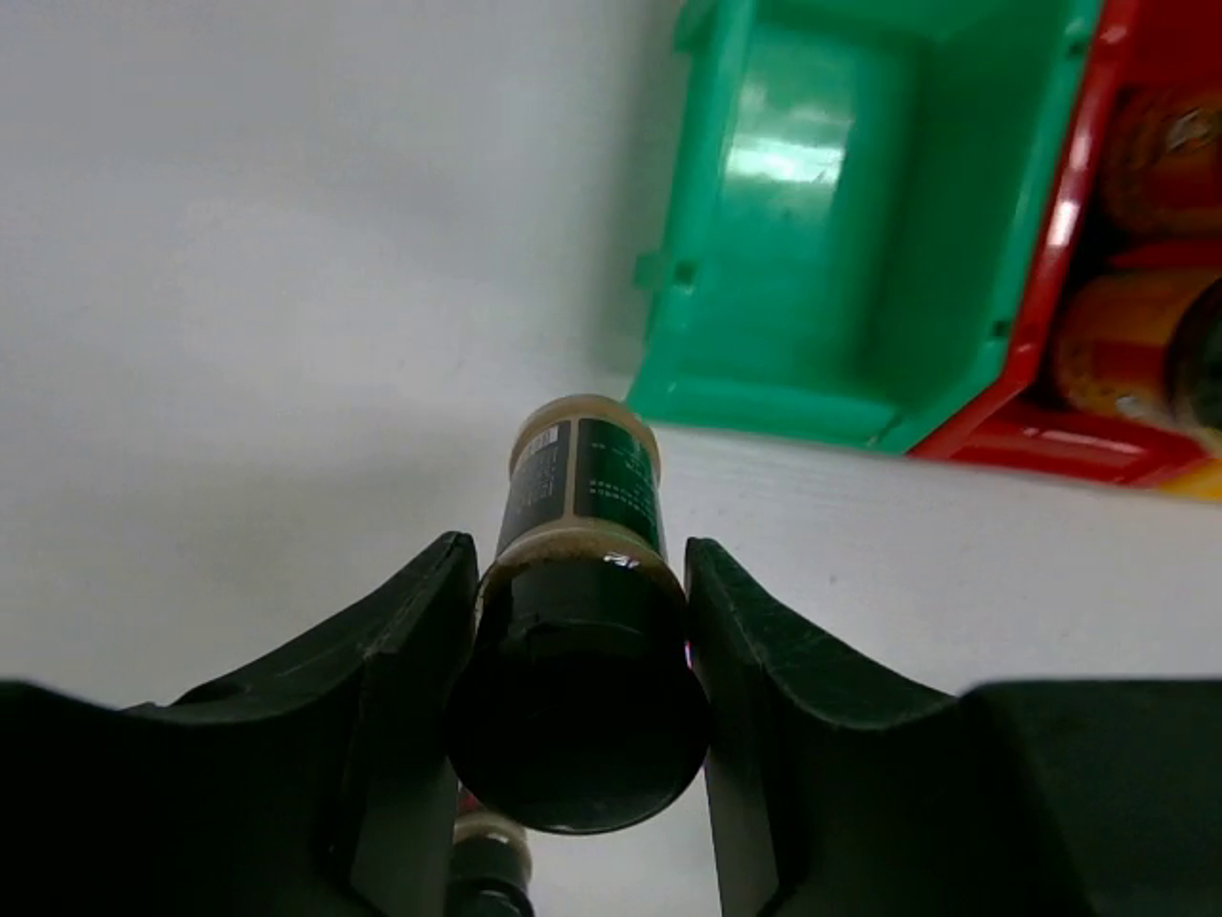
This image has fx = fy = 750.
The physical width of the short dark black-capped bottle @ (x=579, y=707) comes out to 0.035 m.
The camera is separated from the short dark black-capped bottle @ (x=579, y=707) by 0.111 m.
